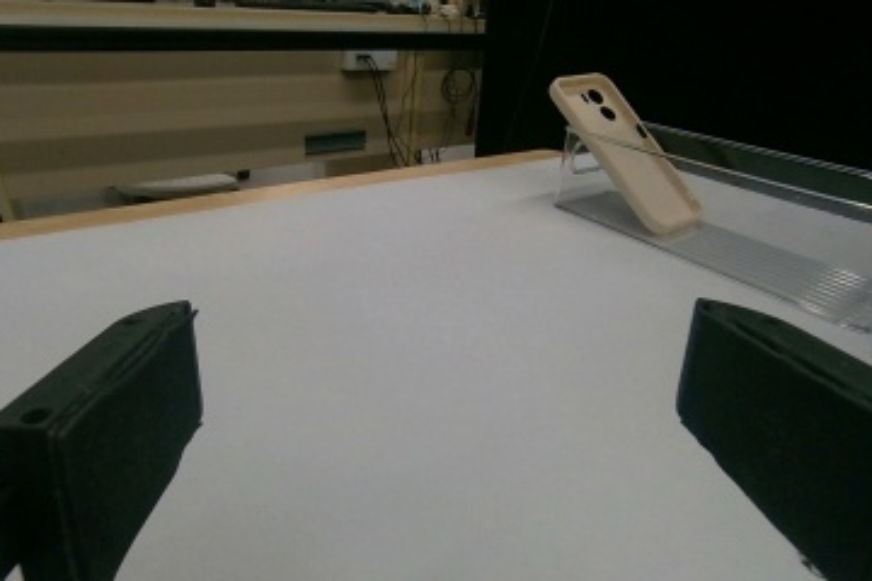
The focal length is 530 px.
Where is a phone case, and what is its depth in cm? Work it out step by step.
Pixel: (589, 100)
Edges: (570, 75), (683, 229)
Apparent size = √((683 - 570)² + (229 - 75)²) = 191 px
Physical size ≈ 17.6 cm
Distance from the camera = focal length × physical size / apparent size = 530 × 17.6 / 191 = 48.8 cm
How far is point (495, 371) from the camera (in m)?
0.269
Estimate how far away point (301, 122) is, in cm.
156.5
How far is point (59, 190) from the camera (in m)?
1.320
